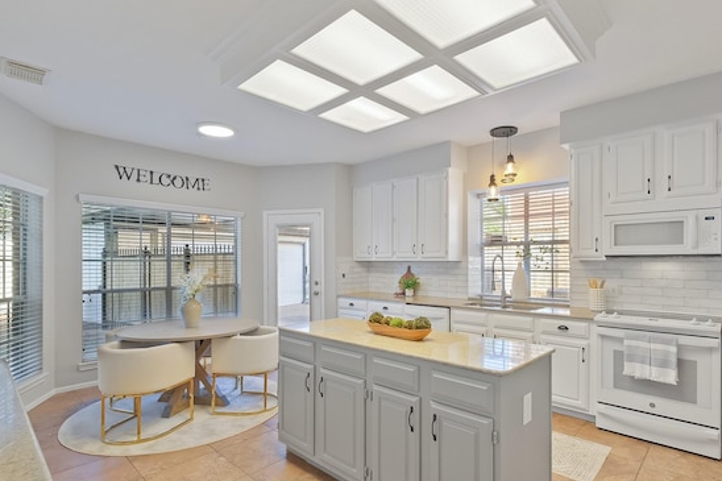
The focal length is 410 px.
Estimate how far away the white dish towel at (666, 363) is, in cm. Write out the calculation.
Edges: (663, 335), (664, 383)
True span ≈ 36.1 cm
Apparent span = √((664 − 663)² + (383 − 335)²) = 48 px
Depth = focal length × true span ÷ apparent span = 410 × 36.1 ÷ 48 = 308.4 cm
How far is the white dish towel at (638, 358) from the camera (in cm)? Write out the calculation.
Edges: (637, 332), (636, 378)
True span ≈ 36.2 cm
Apparent span = √((637 − 636)² + (378 − 332)²) = 46 px
Depth = focal length × true span ÷ apparent span = 410 × 36.2 ÷ 46 = 322.7 cm
